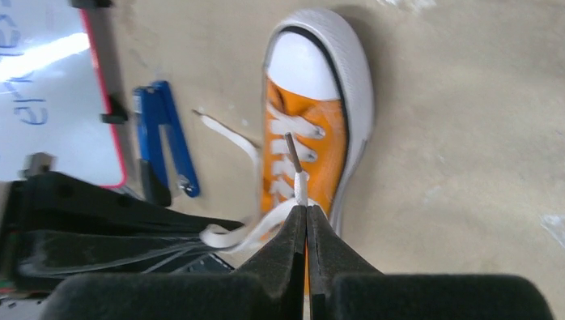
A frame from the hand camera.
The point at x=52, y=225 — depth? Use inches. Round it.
8 in
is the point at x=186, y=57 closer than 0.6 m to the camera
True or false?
true
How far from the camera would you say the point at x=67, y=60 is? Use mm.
467 mm
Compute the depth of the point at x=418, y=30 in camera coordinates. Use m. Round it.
0.20 m
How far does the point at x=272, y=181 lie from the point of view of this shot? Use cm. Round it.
26 cm
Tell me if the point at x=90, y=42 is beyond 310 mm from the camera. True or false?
true
